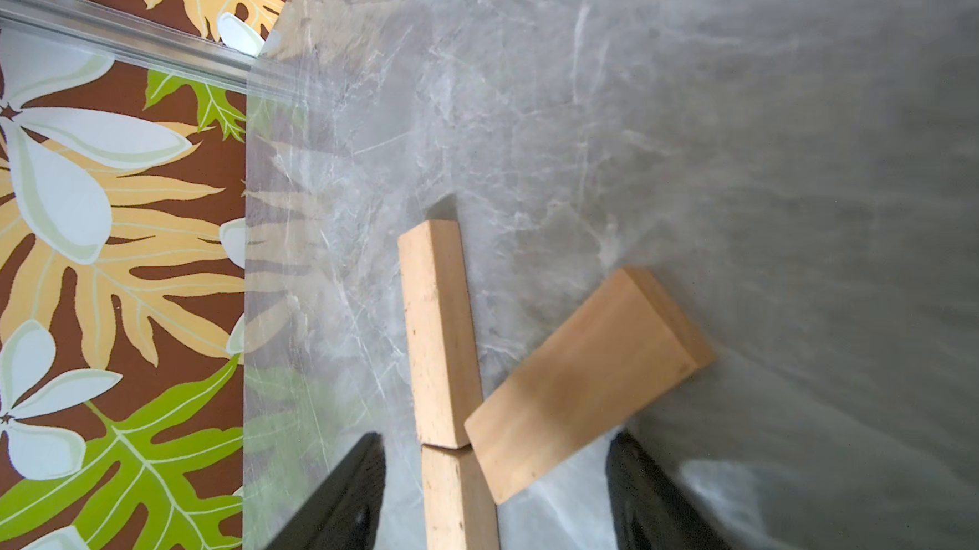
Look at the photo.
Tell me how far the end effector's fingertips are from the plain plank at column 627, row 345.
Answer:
4.3 cm
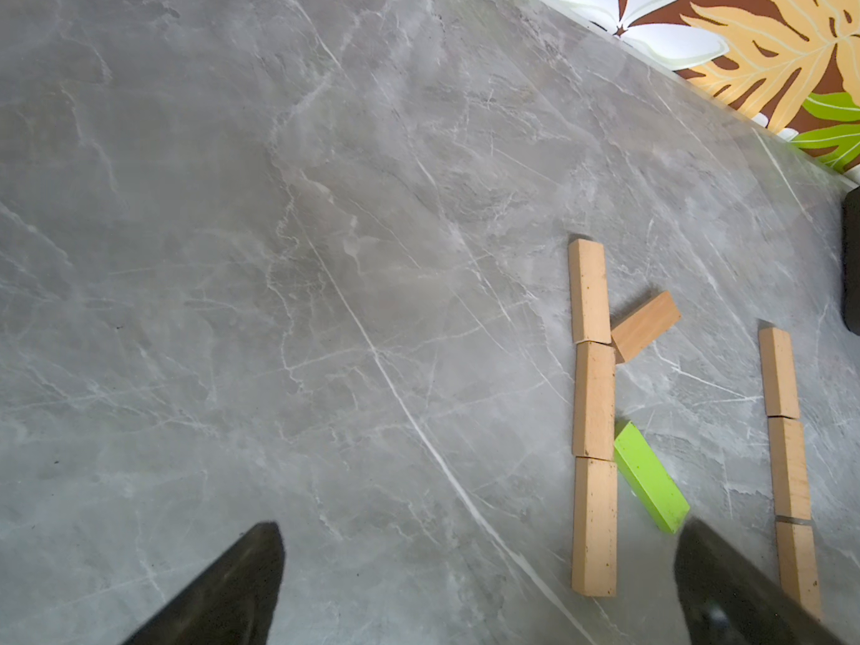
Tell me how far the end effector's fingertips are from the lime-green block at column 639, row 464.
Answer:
23.9 cm
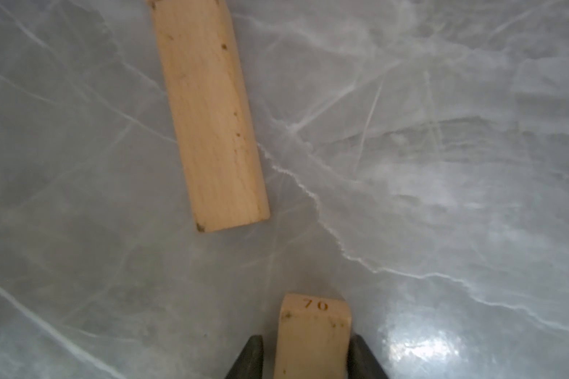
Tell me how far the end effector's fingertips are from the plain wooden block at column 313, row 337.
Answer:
1.5 cm
